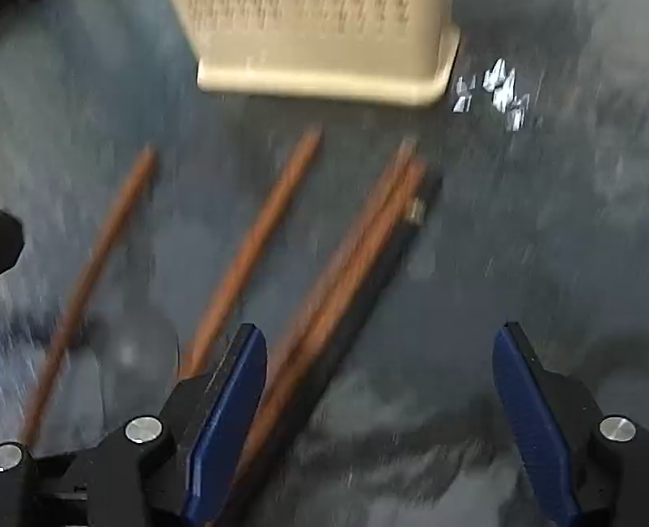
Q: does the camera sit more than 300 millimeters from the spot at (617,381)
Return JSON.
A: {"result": false}
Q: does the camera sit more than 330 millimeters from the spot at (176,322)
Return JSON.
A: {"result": false}
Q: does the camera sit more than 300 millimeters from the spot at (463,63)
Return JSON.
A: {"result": false}
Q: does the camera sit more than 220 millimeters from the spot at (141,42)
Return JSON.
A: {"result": true}
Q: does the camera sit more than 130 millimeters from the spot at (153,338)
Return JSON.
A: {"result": true}
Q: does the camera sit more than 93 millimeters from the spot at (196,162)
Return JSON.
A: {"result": true}
